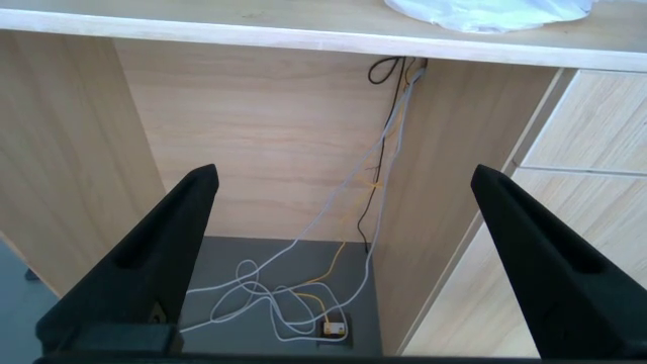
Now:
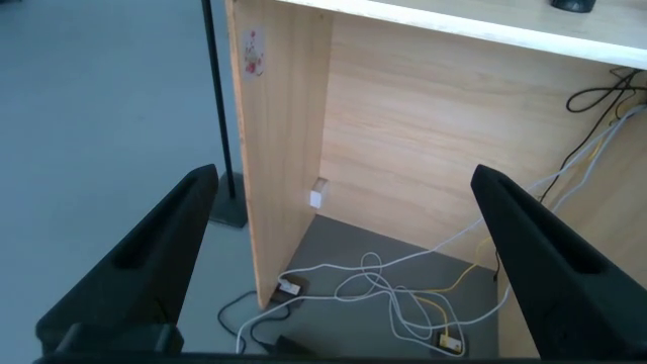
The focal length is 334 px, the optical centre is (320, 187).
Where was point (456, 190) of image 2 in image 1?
[306, 178]
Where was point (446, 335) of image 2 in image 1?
[327, 321]
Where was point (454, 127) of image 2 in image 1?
[278, 119]
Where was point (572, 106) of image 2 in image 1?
[373, 78]
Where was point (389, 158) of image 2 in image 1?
[230, 161]
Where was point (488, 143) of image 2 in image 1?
[315, 127]
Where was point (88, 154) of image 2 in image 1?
out of view
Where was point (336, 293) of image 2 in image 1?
[211, 316]
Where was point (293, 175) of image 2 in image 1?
[109, 207]
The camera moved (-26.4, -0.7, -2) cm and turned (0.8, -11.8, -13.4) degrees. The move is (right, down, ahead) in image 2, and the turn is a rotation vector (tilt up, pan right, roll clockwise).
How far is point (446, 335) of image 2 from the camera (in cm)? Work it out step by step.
Match in image 1: (327, 321)
Lens distortion: small
Without the rotation = (327, 321) rotated by (-0.8, 11.8, 13.4) degrees = (364, 335)
Parallax in x = 364 − 446 = -82 px
Pixels from centre = 364 − 320 = 44 px
Depth = (focal length × move right − pixels from centre × move ahead) ÷ parallax = (334 × (-26.4) − 44 × (-2)) ÷ (-82) = (-8817.6 − (-88)) ÷ (-82) = -8729.6 ÷ (-82) = 106.5 cm
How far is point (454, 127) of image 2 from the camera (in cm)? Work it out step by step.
Match in image 1: (278, 119)
Lens distortion: small
Without the rotation = (278, 119) rotated by (-0.8, 11.8, 13.4) degrees = (363, 124)
Parallax in x = 363 − 454 = -91 px
Pixels from centre = 363 − 320 = 43 px
Depth = (focal length × move right − pixels from centre × move ahead) ÷ parallax = (334 × (-26.4) − 43 × (-2)) ÷ (-91) = (-8817.6 − (-86)) ÷ (-91) = -8731.6 ÷ (-91) = 96.0 cm
